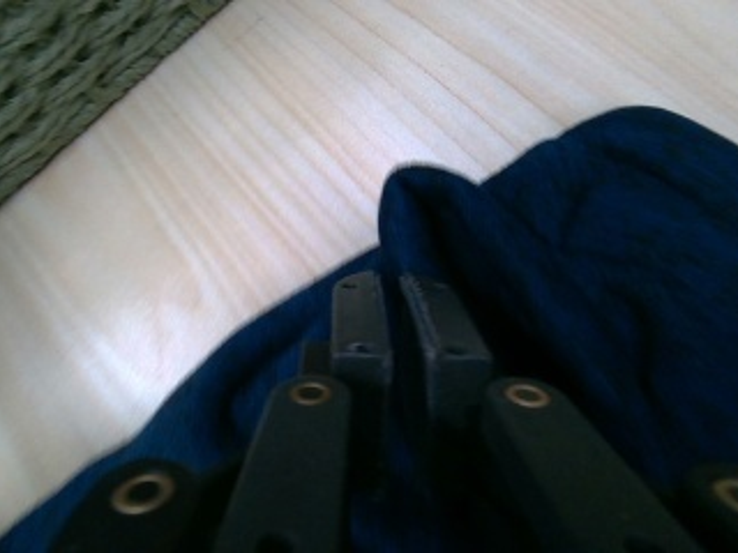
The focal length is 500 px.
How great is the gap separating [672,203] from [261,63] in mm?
131

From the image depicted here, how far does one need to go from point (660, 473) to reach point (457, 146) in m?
0.098

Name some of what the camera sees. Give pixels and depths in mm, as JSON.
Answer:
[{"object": "cloth", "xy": [448, 217], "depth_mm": 115}]

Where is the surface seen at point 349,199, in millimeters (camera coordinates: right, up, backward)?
(-6, 23, -149)

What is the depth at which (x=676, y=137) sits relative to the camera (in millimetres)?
110

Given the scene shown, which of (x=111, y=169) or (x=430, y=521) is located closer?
(x=430, y=521)

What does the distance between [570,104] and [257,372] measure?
11.5 cm

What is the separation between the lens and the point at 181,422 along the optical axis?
0.109 metres

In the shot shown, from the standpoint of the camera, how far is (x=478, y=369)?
0.242 ft

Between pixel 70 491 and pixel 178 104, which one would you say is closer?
pixel 70 491

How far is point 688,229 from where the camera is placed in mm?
100

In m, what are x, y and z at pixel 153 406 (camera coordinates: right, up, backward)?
(-0.062, -0.037, -0.140)

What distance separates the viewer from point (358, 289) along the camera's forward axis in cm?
9.5

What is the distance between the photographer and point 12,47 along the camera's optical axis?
0.443 ft

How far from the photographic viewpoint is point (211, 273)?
14.9 cm

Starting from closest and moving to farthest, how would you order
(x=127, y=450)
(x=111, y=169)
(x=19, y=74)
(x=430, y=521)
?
(x=430, y=521), (x=127, y=450), (x=19, y=74), (x=111, y=169)

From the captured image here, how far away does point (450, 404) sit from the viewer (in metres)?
0.074

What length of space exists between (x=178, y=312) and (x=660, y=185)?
0.417ft
